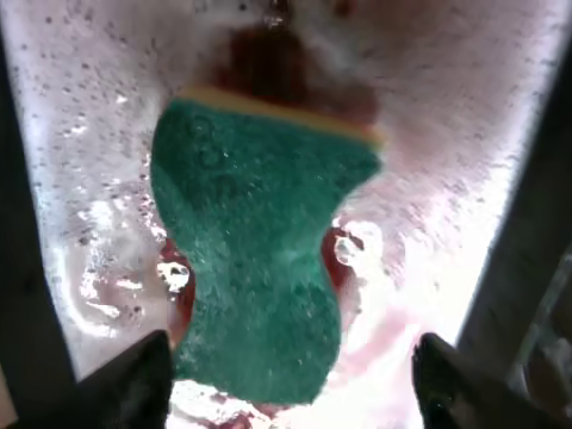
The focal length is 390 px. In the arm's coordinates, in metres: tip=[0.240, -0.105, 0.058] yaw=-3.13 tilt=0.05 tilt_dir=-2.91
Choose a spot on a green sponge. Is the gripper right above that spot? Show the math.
Green sponge: at (260, 162)
Spot straight below the gripper: (285, 263)
Error right in the picture ≈ -0.008 m
Error up in the picture ≈ 0.036 m
Picture right, in the arm's axes = (cos(yaw), sin(yaw)) = (cos(-3.13), sin(-3.13)) = (-1.000, -0.012)
Picture up, in the arm's axes = (-sin(yaw), cos(yaw)) = (0.012, -1.000)
Move = error right × picture right + error up × picture up = -0.008 × (-1.000, -0.012) + 0.036 × (0.012, -1.000) = (0.008, -0.036) m
Goal = tip + move = (0.240, -0.105) + (0.008, -0.036) = (0.248, -0.141) m
Length of the move = √(0.008² + (-0.036)²) = 0.037 m
Lined up (within 0.02 m)? 0.037 ≥ 0.02, so no
